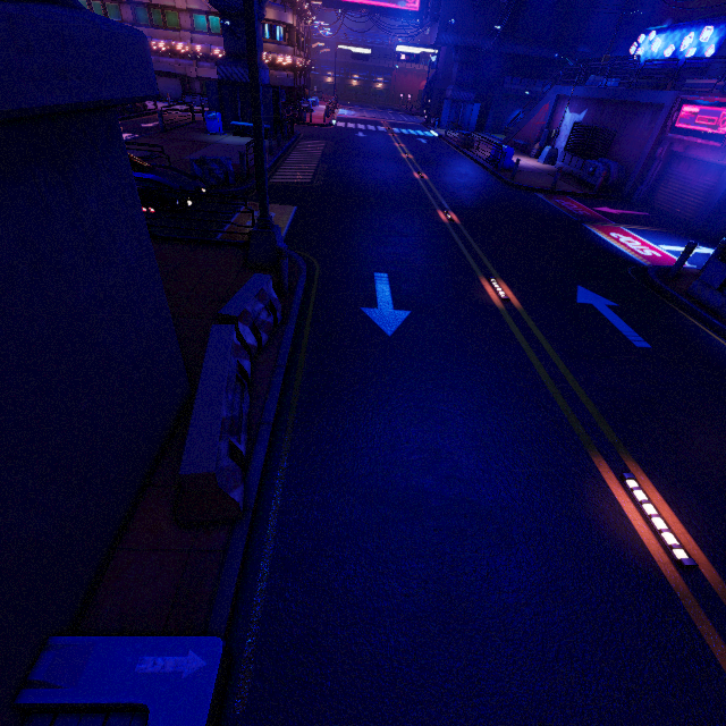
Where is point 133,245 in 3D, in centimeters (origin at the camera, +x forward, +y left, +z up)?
(357, 226, 115)

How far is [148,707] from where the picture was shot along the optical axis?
2.52m

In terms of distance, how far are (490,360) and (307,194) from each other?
37.8 feet

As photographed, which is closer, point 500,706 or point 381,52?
point 500,706

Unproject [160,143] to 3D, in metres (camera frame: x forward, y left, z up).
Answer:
(19.34, 10.79, 11.70)

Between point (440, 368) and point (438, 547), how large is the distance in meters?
3.27

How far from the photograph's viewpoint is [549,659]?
332 cm

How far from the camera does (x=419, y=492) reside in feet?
14.9

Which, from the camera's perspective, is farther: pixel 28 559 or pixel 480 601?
pixel 480 601

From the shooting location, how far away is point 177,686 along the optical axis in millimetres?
2617

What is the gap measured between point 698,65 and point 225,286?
43761mm

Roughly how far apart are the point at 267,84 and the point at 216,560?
3017 cm

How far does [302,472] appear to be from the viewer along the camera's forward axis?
461cm

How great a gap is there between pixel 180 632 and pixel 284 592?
2.96 ft

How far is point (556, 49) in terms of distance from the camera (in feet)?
125

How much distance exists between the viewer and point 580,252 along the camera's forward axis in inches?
489

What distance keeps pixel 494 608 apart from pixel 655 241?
16.6m

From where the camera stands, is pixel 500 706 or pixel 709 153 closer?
pixel 500 706

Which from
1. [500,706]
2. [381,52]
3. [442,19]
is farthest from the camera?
[381,52]

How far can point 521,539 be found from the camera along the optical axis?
13.7 ft

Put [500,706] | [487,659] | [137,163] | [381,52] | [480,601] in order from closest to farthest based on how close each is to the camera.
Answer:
[500,706]
[487,659]
[480,601]
[137,163]
[381,52]

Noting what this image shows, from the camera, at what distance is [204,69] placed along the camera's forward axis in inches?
1346

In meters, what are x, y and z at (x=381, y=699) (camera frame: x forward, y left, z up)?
(3.00, -0.15, -2.78)
